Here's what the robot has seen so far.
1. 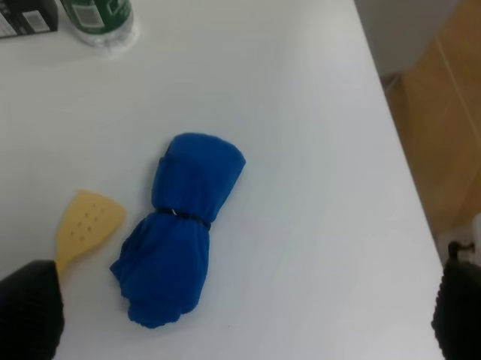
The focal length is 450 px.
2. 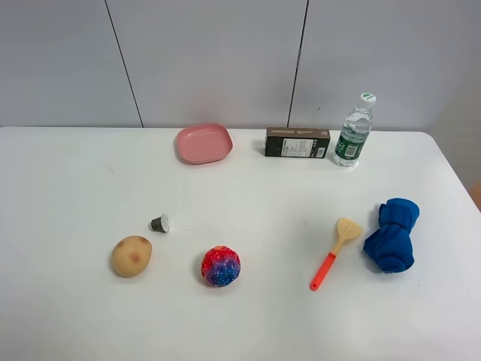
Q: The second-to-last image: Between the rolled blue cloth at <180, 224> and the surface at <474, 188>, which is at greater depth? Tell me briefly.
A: That would be the surface at <474, 188>.
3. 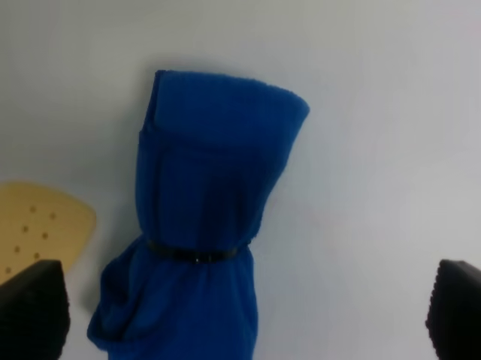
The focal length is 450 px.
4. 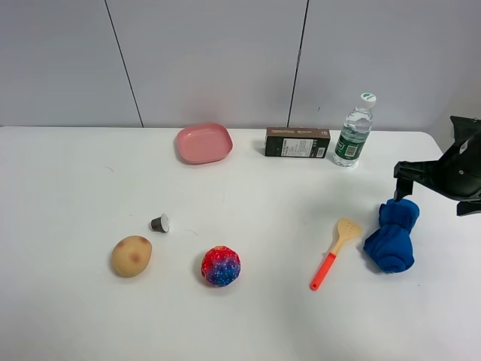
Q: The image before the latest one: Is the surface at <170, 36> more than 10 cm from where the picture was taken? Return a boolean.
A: true
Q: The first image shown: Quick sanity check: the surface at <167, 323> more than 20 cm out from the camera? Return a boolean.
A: true
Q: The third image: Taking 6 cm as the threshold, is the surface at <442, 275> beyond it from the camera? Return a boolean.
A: true
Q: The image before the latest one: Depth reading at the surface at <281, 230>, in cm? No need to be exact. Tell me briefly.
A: Roughly 24 cm from the viewpoint.
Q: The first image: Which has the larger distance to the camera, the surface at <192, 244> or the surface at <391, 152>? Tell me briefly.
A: The surface at <391, 152>, by depth.
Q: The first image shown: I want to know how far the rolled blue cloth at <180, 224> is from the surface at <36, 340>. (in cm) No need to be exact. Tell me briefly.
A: About 26 cm, straight-line.
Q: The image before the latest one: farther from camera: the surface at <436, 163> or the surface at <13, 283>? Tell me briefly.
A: The surface at <436, 163> is the farther one.
